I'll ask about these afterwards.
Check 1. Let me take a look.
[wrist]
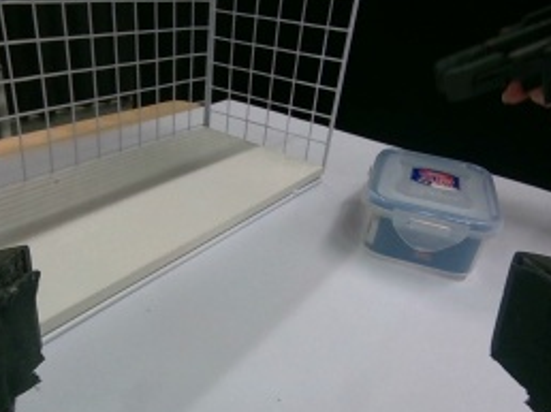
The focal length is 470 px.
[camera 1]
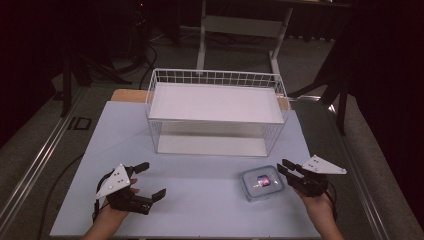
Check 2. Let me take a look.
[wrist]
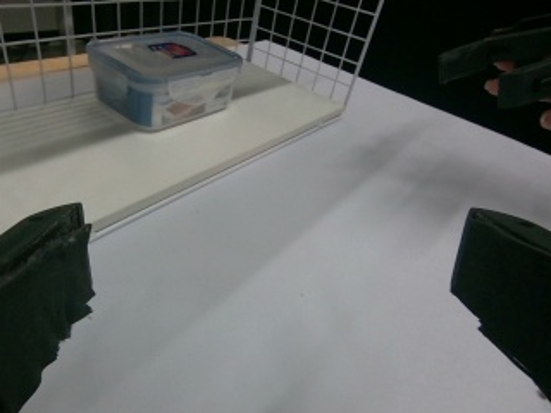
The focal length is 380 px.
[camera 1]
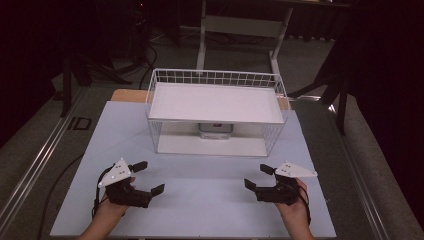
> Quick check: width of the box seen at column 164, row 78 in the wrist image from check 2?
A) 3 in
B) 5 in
B
